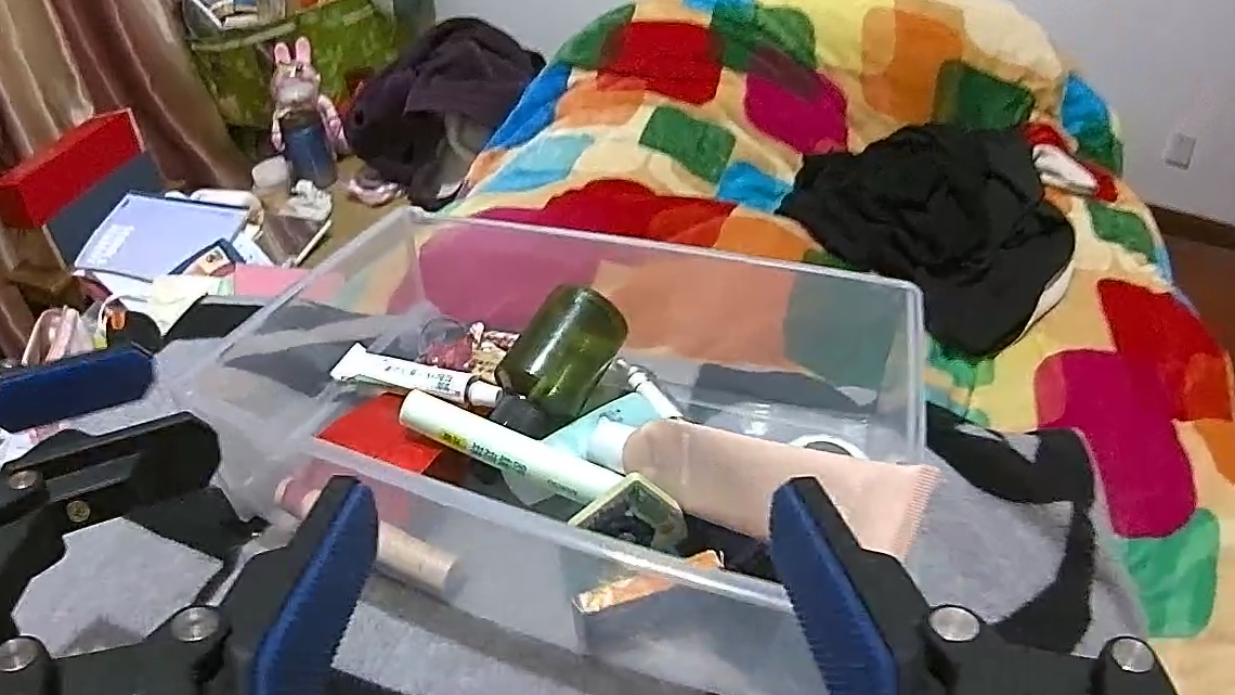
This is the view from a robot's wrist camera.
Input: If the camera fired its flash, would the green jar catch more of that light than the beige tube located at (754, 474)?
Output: No.
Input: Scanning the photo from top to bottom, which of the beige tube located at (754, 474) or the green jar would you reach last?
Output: The beige tube.
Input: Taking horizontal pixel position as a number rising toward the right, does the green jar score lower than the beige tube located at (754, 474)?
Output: Yes.
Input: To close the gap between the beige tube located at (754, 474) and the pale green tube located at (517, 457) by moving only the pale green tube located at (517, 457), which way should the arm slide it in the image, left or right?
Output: Right.
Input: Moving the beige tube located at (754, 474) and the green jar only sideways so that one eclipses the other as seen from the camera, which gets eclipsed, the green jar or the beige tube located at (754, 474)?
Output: The green jar.
